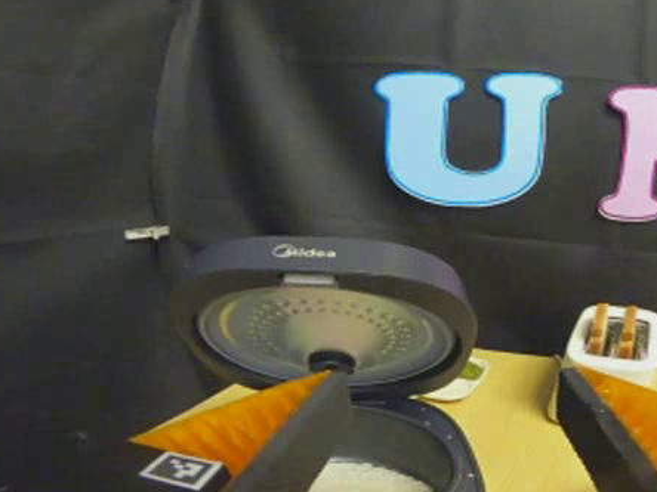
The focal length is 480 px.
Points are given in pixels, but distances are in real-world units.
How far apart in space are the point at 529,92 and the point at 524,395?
0.577 m

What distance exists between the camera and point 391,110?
826 mm

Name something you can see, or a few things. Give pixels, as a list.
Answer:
- rice cooker [358,392]

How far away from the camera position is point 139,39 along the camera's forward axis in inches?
36.65

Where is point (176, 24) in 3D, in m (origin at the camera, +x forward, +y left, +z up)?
(0.983, 0.401, 0.573)

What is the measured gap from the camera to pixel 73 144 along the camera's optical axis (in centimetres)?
89.0

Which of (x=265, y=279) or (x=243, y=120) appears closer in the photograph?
(x=265, y=279)

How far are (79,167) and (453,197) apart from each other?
2.592 feet

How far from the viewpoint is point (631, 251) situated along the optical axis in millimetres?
684

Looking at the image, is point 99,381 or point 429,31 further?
point 99,381

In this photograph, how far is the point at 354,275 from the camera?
0.284 m

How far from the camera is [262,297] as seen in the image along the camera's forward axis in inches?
13.64

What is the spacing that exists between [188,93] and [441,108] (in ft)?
1.927

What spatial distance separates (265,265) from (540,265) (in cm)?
63.1

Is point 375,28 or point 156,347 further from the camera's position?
point 156,347

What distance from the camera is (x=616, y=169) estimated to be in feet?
2.217

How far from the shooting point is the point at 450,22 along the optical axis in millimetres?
739

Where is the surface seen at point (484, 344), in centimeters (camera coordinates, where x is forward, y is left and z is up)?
(84.9, -28.7, -22.2)
